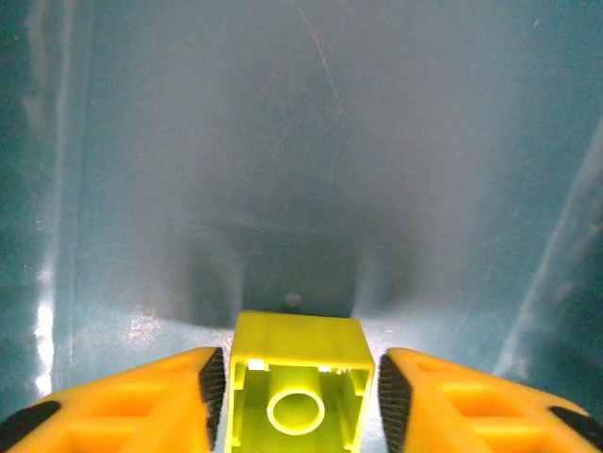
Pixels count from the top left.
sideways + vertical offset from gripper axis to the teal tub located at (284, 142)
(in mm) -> left 5; up 52
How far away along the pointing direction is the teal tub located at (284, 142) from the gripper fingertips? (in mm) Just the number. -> 19
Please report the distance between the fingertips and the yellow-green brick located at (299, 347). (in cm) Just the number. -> 1.2
